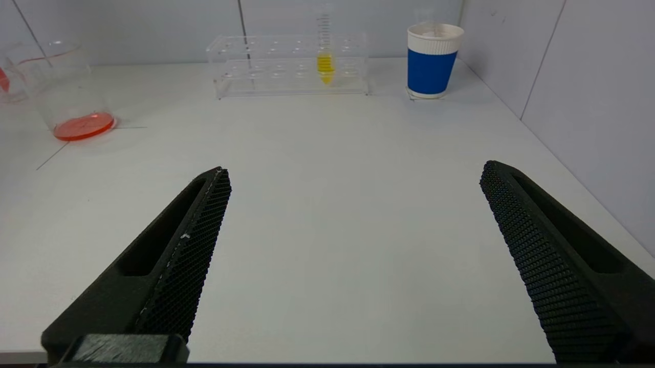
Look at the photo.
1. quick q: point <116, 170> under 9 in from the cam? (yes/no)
No
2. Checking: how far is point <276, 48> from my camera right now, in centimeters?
It's roughly 63.9 cm from the lens.
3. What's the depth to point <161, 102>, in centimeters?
Looks like 51.3 cm.
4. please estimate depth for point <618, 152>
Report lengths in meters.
Maybe 0.295 m.
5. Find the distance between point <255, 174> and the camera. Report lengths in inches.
I'd estimate 14.2 in.
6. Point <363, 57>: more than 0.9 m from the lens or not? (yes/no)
No
